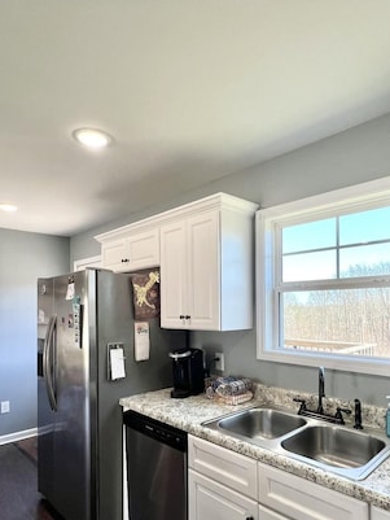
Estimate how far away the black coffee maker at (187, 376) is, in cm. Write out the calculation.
Endpoints: (187, 347), (187, 397)
True size ≈ 33.9 cm
Size in the image = 397 − 347 = 50 px
Focal length ≈ 350 px
Distance = focal length × true size / size in the image = 350 × 33.9 / 50 = 237.3 cm
